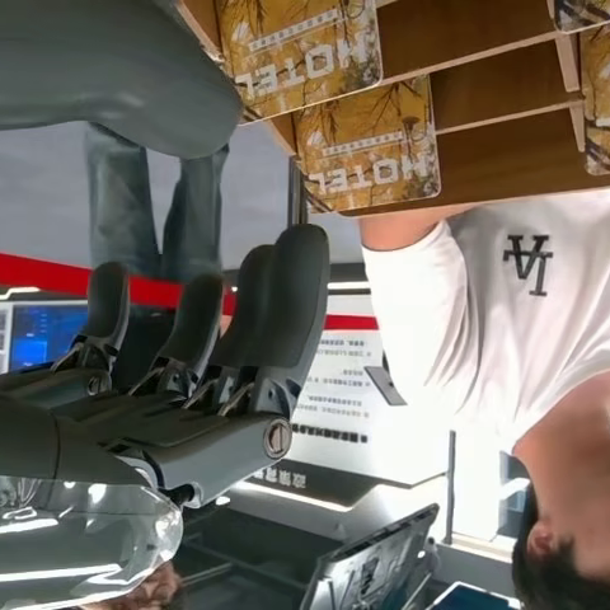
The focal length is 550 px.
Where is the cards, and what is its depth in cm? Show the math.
Location: (369, 142)
Endpoints: (300, 159), (436, 135)
Size in pixels = √((436 - 300)² + (159 - 135)²) = 138 px
True size ≈ 5.1 cm
Depth = focal length × true size / size in pixels = 550 × 5.1 / 138 = 20.3 cm
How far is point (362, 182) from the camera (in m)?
0.200
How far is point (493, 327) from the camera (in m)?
0.702
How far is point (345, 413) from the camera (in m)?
5.024
